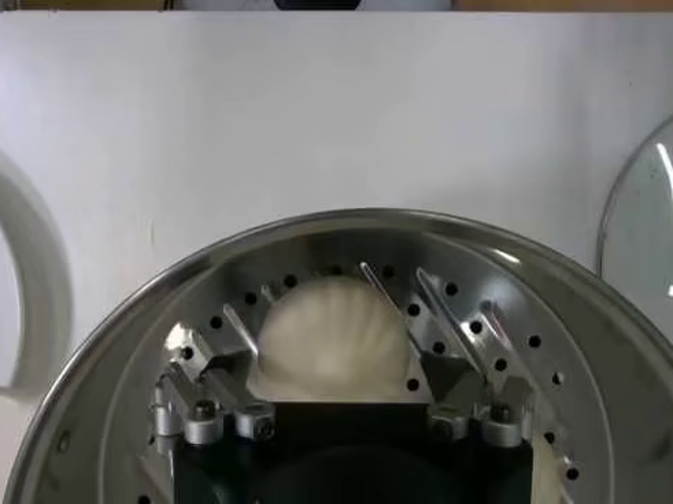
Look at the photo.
In terms of distance to the camera, which is greater: point (480, 280) or point (484, 159)?
Point (484, 159) is deeper.

Figure out whether point (298, 410) or point (335, 204) is nearer the camera.
Point (298, 410) is the nearer one.

Is point (525, 270) further back in the scene than point (283, 225)? True or false?
true

How far is point (564, 414) from me, looking through this camera?
25.2 cm from the camera.

